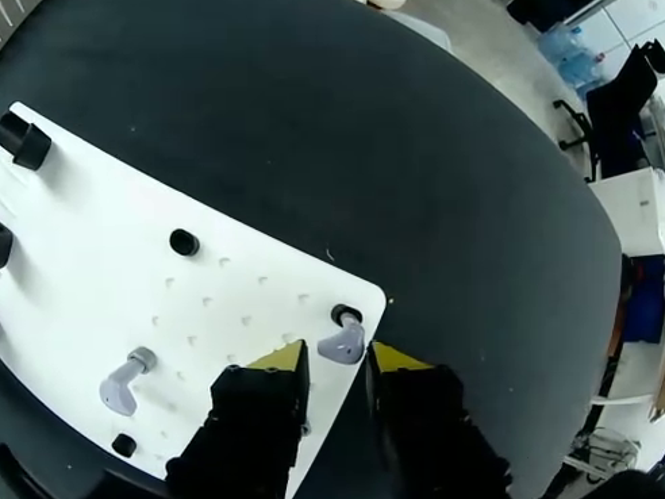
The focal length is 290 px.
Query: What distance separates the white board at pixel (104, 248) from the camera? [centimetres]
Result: The white board at pixel (104, 248) sits about 10.7 cm away.
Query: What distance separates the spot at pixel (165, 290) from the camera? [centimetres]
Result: The spot at pixel (165, 290) sits about 11.4 cm away.
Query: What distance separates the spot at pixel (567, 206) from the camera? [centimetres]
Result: The spot at pixel (567, 206) sits about 20.7 cm away.
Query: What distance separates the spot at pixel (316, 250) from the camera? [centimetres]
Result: The spot at pixel (316, 250) sits about 14.2 cm away.
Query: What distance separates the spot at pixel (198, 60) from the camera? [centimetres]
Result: The spot at pixel (198, 60) sits about 13.0 cm away.
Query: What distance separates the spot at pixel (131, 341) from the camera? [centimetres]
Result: The spot at pixel (131, 341) sits about 10.8 cm away.
